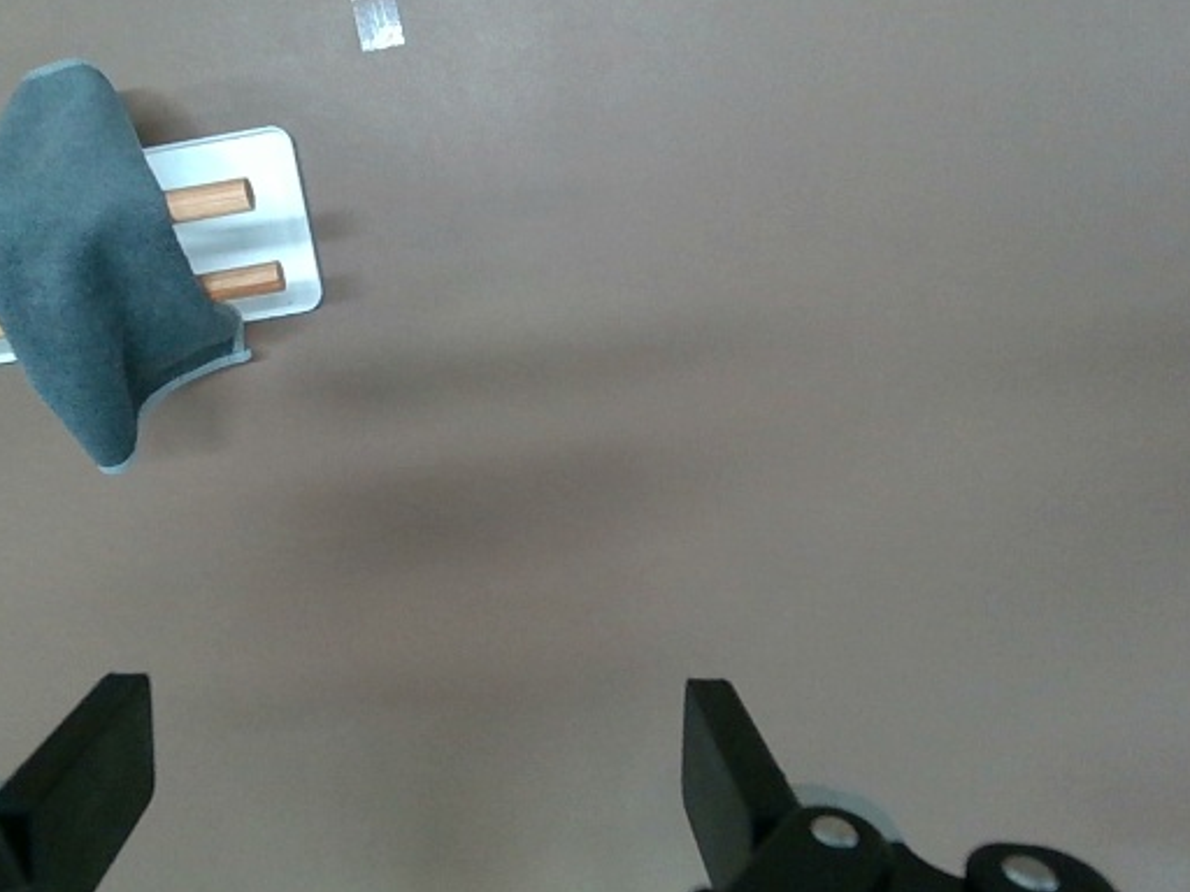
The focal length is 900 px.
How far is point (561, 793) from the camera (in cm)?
59.3
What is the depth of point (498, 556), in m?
0.559
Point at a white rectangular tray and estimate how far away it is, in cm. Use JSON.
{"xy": [273, 233], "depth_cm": 51.6}
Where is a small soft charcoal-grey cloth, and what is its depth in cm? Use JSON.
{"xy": [66, 238], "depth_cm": 37.5}
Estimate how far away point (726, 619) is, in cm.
57.1
